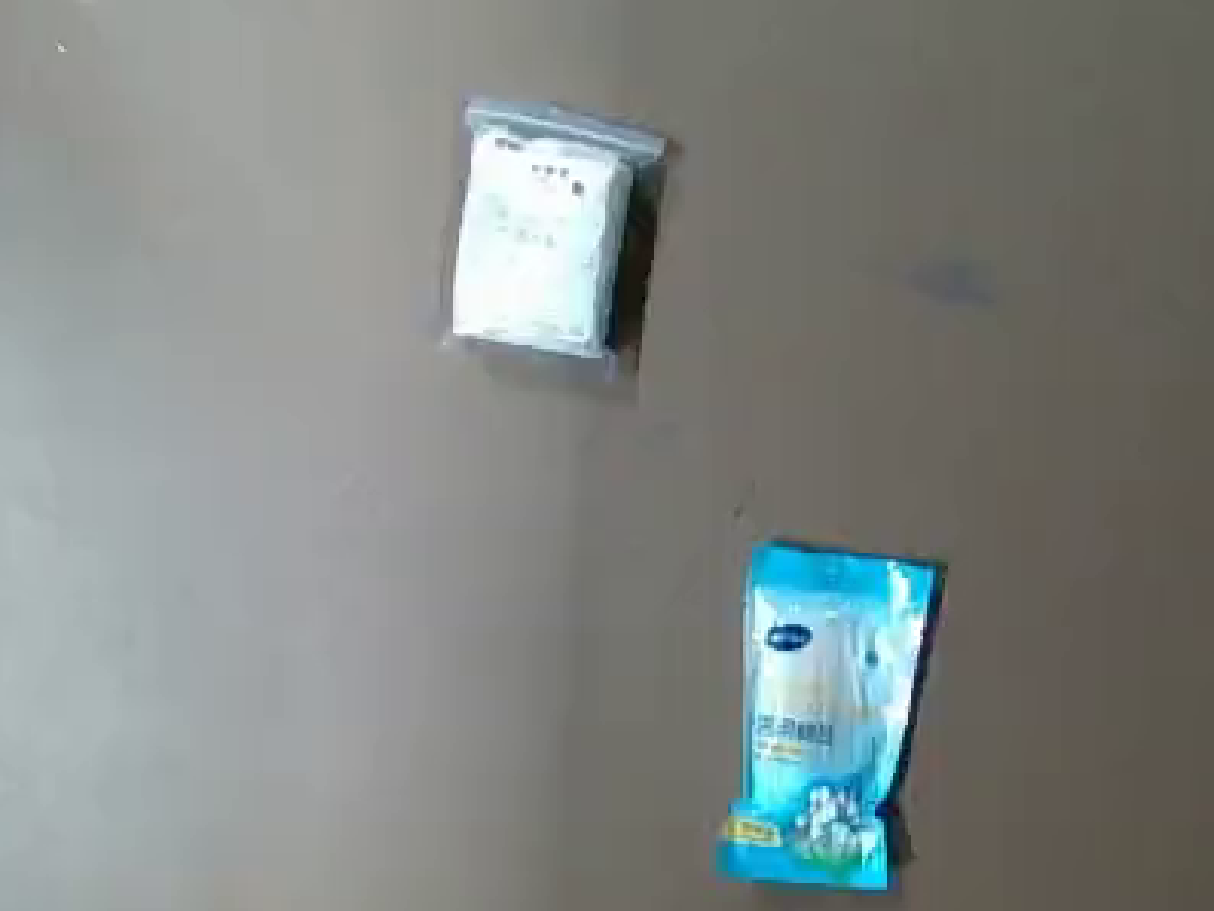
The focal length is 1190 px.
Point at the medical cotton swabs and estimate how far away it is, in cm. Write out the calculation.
Position in the image: (836, 713)
Edges: (800, 886), (848, 553)
Apparent size = √((848 - 800)² + (886 - 553)²) = 336 px
Physical size ≈ 17.5 cm
Depth = focal length · physical size / apparent size = 1190 · 17.5 / 336 = 62.0 cm
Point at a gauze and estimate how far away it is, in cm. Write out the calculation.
Position in the image: (542, 236)
Edges: (535, 349), (569, 110)
Apparent size = √((569 - 535)² + (349 - 110)²) = 241 px
Physical size ≈ 11.5 cm
Depth = focal length · physical size / apparent size = 1190 · 11.5 / 241 = 56.8 cm
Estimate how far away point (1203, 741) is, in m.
0.623
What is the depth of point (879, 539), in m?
0.602
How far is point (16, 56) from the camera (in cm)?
55.5
